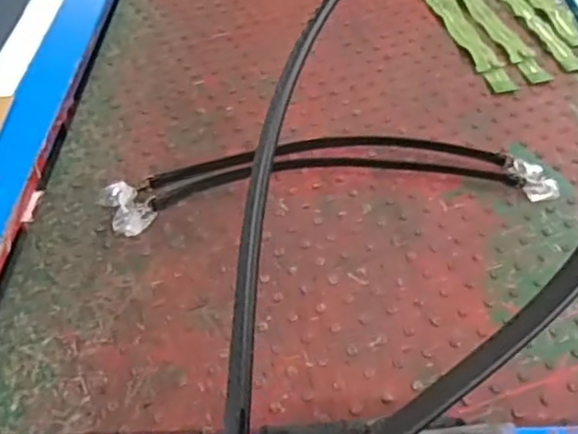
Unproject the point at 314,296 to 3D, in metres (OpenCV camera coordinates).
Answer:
(0.027, 0.084, 0.672)

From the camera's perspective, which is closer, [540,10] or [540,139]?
[540,139]

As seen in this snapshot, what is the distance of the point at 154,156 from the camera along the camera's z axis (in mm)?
840

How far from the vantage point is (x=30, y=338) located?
652 mm

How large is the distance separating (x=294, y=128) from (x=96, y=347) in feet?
1.262

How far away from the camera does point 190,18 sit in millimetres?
1104

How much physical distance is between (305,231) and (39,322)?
0.294 meters

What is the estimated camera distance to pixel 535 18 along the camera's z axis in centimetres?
105.8

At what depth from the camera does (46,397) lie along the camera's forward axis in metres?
0.607

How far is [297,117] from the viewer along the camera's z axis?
877mm

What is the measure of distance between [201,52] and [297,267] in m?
0.480

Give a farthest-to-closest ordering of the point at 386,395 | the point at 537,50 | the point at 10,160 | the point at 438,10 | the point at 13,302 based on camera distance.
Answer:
1. the point at 438,10
2. the point at 537,50
3. the point at 10,160
4. the point at 13,302
5. the point at 386,395

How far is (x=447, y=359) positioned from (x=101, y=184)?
47.4cm

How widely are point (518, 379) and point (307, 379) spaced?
0.201 metres

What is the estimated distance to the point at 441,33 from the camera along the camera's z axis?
1.040 metres

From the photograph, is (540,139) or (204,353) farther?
(540,139)

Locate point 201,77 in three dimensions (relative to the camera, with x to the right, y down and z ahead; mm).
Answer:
(-132, -211, 978)

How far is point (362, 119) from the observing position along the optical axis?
0.882 meters

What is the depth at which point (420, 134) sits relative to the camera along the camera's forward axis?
859mm

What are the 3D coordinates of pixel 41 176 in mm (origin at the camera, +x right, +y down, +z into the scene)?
(-308, -50, 818)

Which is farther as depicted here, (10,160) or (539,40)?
(539,40)

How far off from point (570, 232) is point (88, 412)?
0.550 m

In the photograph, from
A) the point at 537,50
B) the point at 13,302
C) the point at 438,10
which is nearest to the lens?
the point at 13,302
